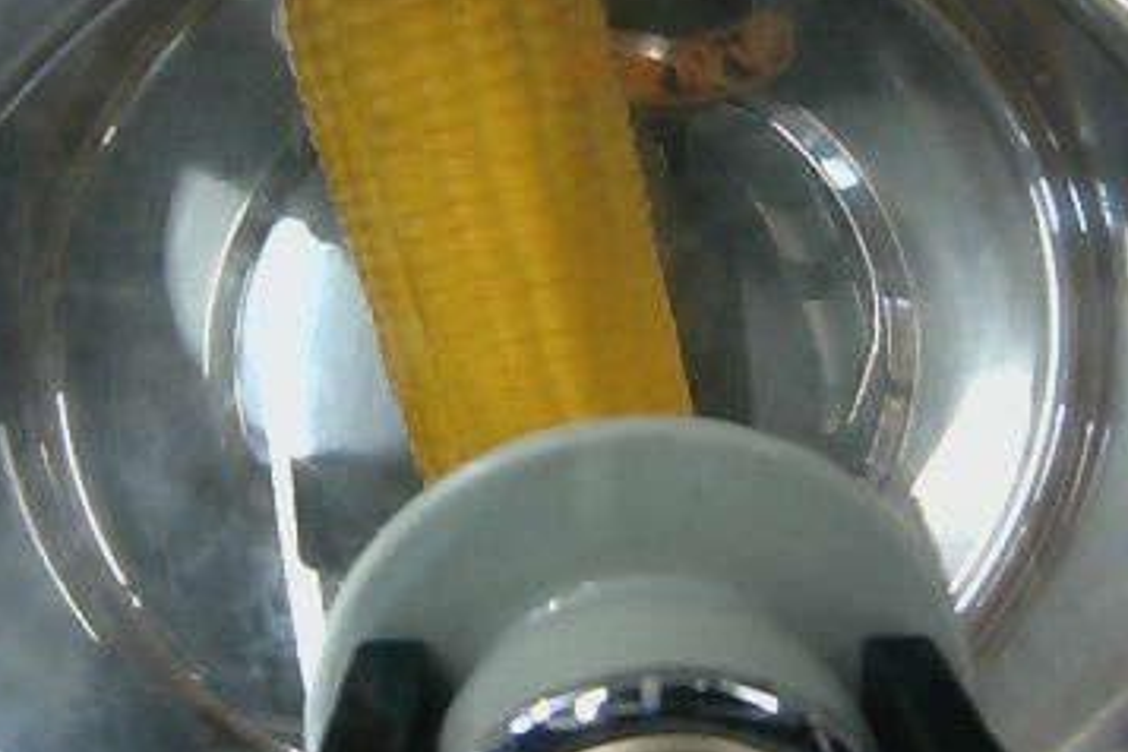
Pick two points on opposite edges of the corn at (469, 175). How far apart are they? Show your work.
True size ≈ 4.9 cm
Edge pixels: (335, 211), (634, 132)
Apparent size = √((634 − 335)² + (211 − 132)²) = 309 px
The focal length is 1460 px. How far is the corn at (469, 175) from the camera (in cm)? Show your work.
Depth = focal length × true size / apparent size = 1460 × 4.9 / 309 = 23.2 cm
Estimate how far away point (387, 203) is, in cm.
22.0
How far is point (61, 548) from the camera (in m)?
0.24
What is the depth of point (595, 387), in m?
0.23
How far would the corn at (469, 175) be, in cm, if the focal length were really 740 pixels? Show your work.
Depth = focal length × true size / apparent size = 740 × 4.9 / 309 = 11.7 cm
